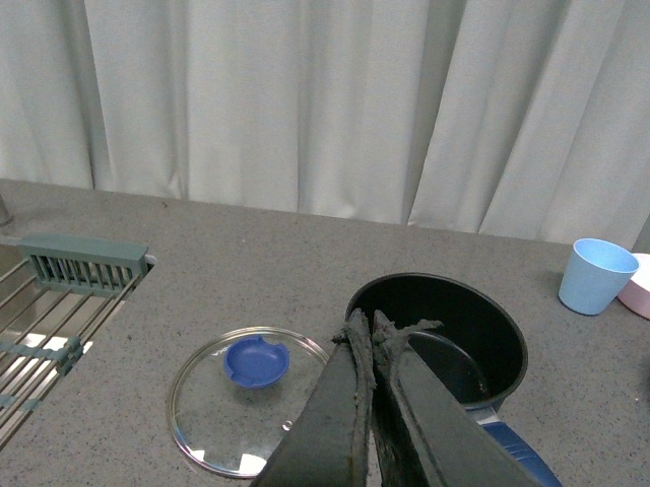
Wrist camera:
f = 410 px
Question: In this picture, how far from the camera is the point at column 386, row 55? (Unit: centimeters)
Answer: 56.1 centimeters

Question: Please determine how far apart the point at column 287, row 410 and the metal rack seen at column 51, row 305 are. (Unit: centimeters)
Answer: 42.9 centimeters

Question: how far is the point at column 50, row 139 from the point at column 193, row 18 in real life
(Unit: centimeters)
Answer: 35.7 centimeters

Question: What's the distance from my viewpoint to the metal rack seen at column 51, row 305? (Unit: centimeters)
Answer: 59.6 centimeters

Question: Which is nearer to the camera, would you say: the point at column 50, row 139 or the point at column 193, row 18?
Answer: The point at column 193, row 18

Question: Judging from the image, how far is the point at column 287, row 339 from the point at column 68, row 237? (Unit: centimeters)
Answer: 40.2 centimeters

